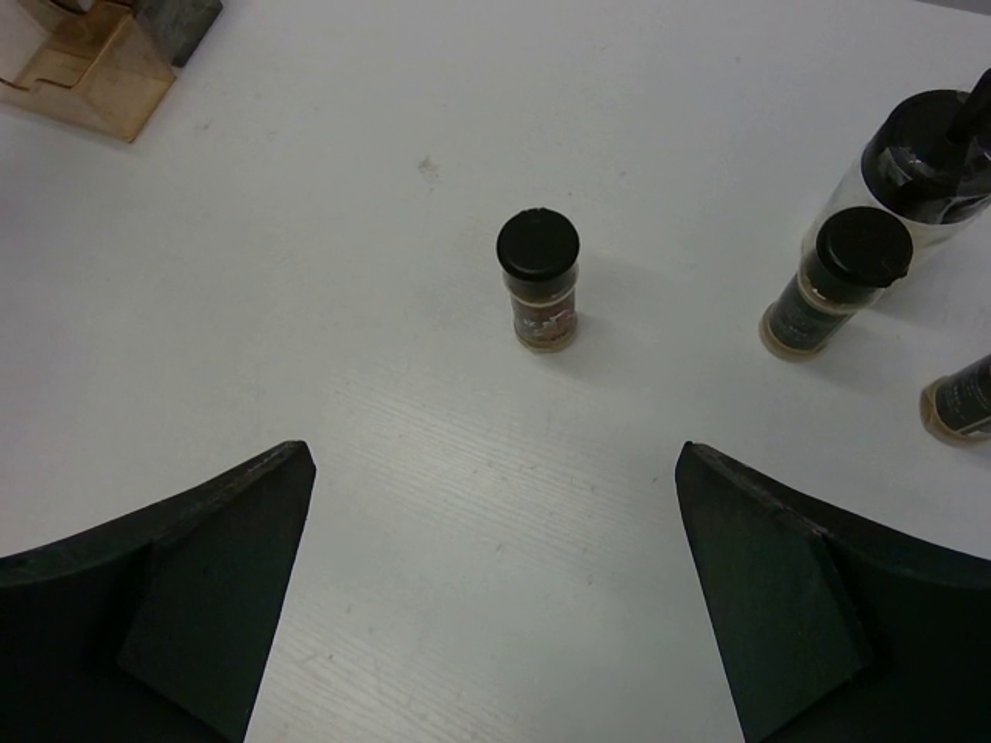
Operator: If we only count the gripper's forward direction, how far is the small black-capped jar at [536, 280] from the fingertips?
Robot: 14.4 cm forward.
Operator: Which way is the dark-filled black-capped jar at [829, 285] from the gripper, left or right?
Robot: The dark-filled black-capped jar at [829, 285]? right.
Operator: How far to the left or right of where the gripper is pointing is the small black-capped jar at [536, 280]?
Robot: My estimate is 2.1 cm to the right.
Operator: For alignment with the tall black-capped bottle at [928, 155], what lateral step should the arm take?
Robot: 20.0 cm to the right, approximately.
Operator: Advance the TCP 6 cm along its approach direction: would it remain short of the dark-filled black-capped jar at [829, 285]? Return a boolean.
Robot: True
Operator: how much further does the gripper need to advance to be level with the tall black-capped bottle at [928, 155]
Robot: That'd be 17.5 cm.
